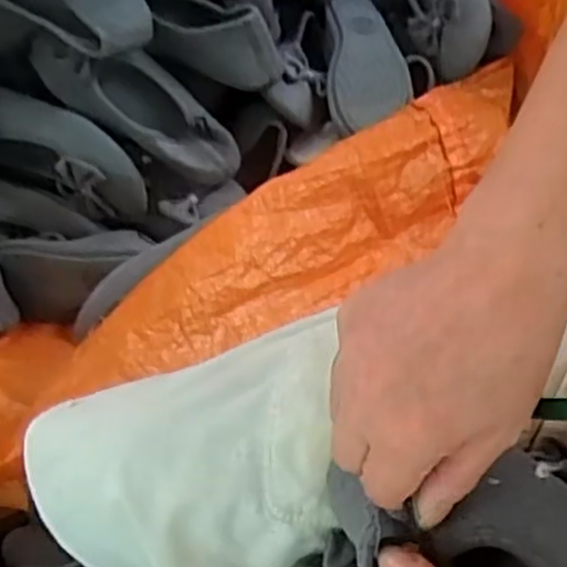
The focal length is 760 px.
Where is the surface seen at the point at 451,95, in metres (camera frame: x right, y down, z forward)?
(0.195, -0.214, 0.896)

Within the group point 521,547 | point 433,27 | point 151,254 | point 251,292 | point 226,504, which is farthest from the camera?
point 433,27

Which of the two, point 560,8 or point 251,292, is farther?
point 560,8

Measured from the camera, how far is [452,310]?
28.8 cm

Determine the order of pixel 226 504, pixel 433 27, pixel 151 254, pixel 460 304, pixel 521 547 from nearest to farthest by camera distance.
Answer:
1. pixel 460 304
2. pixel 521 547
3. pixel 226 504
4. pixel 151 254
5. pixel 433 27

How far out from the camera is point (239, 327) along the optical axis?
0.732 meters

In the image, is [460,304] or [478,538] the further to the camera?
[478,538]

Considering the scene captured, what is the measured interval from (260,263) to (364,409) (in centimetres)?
46.7

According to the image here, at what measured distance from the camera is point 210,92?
958 millimetres

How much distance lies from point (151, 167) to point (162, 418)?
526 mm

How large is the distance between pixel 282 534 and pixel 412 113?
1.881ft

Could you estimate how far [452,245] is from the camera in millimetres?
305

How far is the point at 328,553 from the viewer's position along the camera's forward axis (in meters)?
0.422

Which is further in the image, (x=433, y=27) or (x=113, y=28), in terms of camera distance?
(x=433, y=27)

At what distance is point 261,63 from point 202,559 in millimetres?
604

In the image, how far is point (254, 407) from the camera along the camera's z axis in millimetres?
419

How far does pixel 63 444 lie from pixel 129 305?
10.60 inches

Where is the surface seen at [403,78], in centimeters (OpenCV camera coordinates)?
(14.6, -24.1, 93.9)

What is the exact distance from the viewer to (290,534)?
1.366ft

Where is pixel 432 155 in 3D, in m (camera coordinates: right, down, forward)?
(0.165, -0.139, 0.848)

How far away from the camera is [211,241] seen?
2.437 ft

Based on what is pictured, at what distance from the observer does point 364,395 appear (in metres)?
0.292

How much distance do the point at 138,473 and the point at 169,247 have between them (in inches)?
17.68
